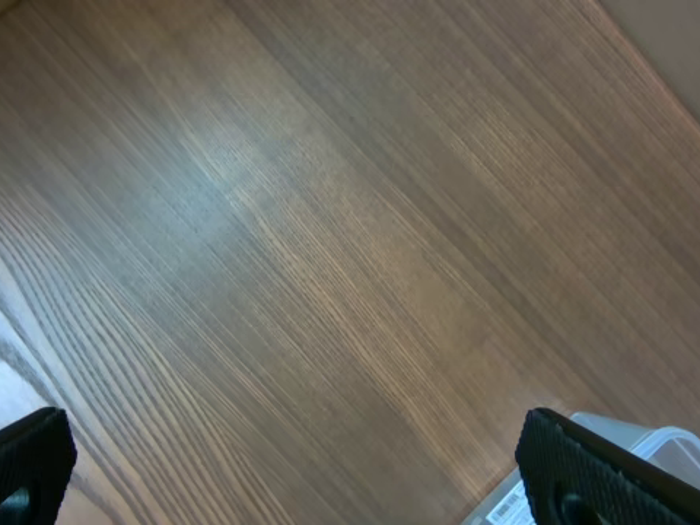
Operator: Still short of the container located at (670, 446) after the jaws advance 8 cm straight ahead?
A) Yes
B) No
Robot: A
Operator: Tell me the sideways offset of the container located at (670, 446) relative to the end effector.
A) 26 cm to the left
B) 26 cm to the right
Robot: B
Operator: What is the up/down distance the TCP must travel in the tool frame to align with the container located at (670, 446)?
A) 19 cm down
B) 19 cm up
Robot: A
